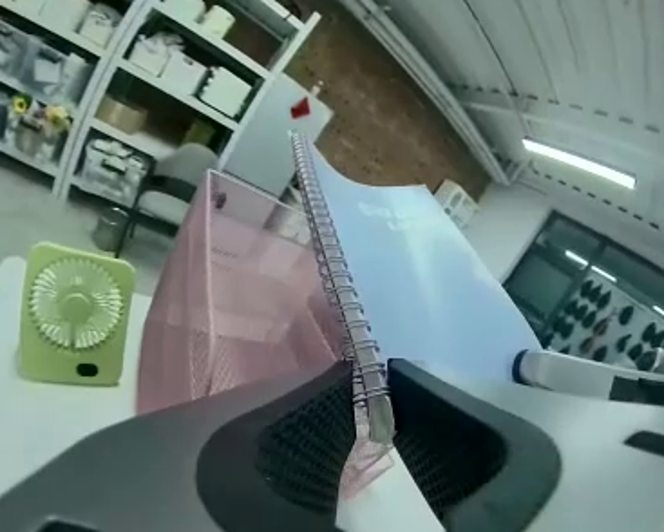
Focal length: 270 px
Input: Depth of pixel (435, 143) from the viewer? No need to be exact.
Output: 3.2 m
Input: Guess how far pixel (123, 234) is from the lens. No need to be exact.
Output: 1.4 m
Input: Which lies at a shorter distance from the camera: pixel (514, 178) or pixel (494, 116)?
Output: Pixel (494, 116)
